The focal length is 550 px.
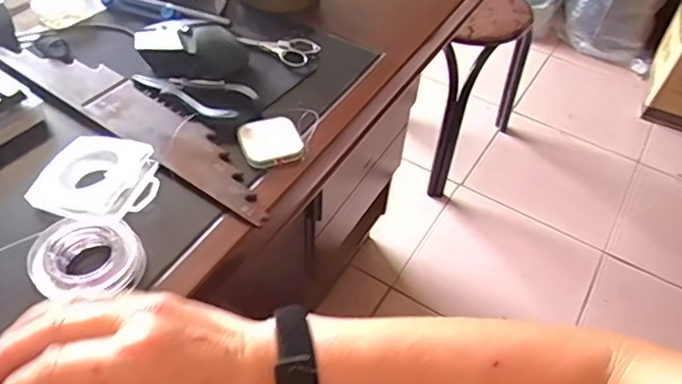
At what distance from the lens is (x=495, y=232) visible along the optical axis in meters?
1.423

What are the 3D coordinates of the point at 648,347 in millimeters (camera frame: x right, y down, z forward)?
(182, 92, 323)

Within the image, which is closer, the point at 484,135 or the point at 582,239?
the point at 582,239

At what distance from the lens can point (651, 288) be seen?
1317 millimetres

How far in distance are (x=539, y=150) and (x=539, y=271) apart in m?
0.400

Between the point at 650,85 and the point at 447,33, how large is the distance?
1.235m

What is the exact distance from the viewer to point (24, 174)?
1.495 feet

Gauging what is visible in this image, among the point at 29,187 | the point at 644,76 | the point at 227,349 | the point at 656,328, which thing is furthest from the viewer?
the point at 644,76

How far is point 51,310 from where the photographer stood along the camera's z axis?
0.299 metres

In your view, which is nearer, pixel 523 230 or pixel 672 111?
pixel 523 230

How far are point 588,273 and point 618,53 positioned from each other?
0.916 meters

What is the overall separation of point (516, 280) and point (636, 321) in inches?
11.45

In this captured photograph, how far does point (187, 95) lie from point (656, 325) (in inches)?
49.44

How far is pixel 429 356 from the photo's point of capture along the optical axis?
1.050 feet

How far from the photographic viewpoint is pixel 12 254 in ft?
1.329

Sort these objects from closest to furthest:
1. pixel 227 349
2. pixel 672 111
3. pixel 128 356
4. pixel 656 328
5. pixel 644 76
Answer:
pixel 128 356
pixel 227 349
pixel 656 328
pixel 672 111
pixel 644 76

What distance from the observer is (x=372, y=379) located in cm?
31.8

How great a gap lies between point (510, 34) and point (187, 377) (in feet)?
3.796

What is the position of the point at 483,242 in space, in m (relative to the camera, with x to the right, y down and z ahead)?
(0.366, 0.130, 1.400)

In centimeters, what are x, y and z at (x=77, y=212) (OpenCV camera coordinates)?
(-20.2, 1.5, 41.8)

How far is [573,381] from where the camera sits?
318 mm

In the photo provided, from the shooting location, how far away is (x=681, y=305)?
129.9cm

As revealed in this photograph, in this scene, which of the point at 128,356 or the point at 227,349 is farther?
the point at 227,349
